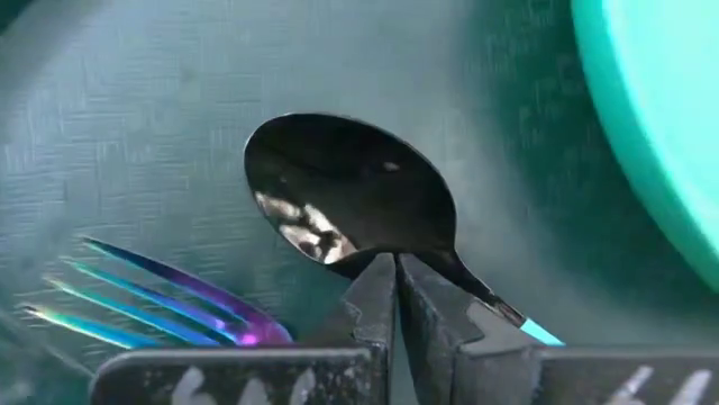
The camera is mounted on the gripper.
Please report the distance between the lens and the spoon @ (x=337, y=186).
~10.5 cm

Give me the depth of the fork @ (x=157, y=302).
~10.6 cm

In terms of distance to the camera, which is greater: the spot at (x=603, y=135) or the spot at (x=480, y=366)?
the spot at (x=603, y=135)

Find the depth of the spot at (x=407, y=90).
~11.8 cm

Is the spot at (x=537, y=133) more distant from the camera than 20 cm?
nope

